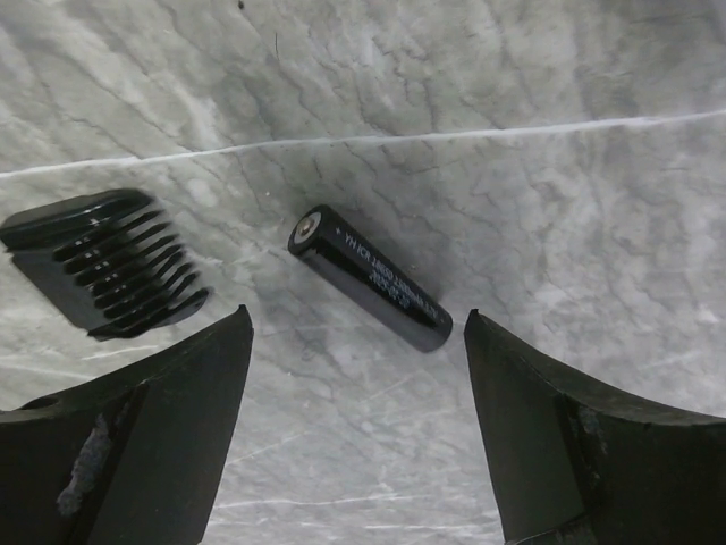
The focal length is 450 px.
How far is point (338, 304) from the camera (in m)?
0.167
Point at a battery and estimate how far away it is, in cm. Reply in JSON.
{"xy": [323, 241], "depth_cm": 12.8}
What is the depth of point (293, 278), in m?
0.157
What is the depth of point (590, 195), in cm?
14.6
